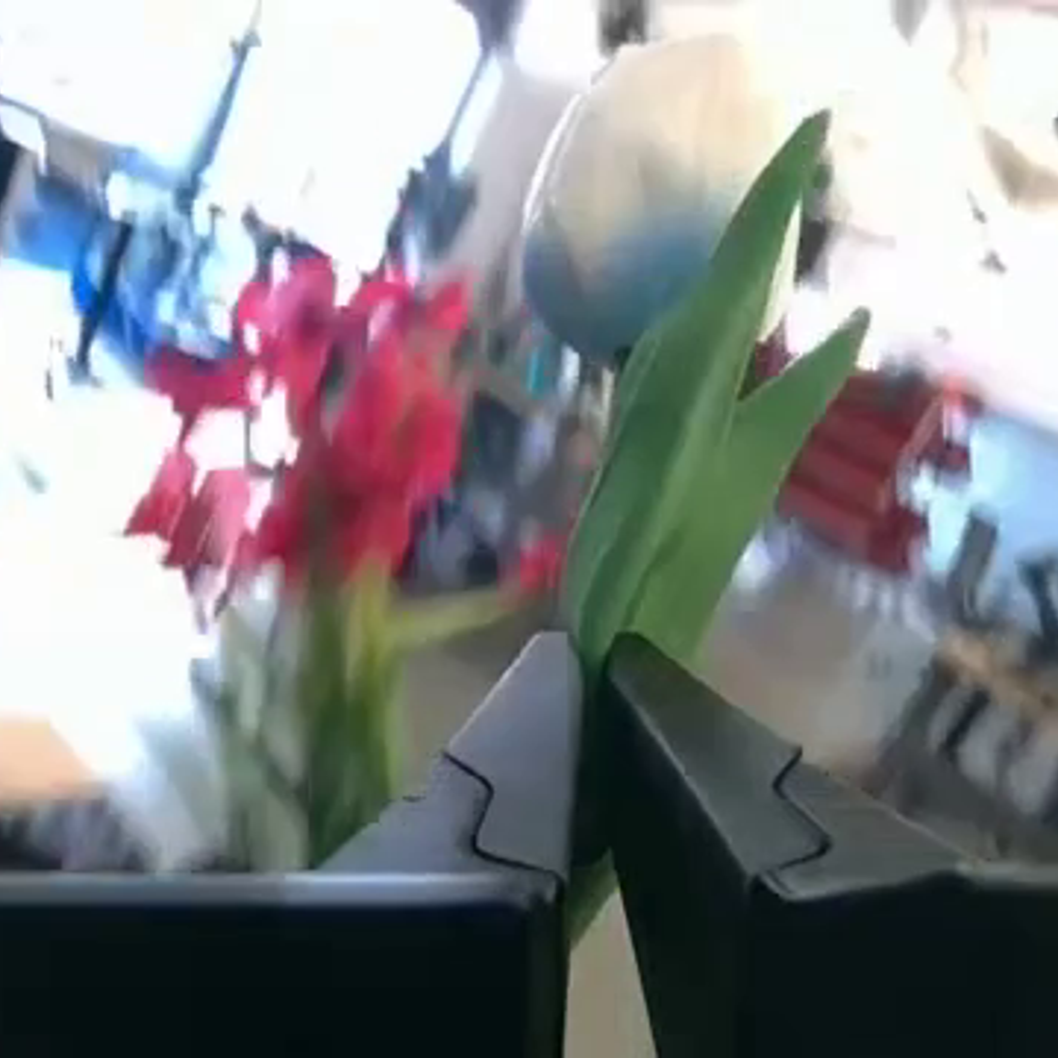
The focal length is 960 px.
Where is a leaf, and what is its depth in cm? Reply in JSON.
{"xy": [686, 365], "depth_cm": 11.0}
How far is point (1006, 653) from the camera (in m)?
2.55
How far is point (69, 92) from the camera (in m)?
3.29
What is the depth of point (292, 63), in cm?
356.5
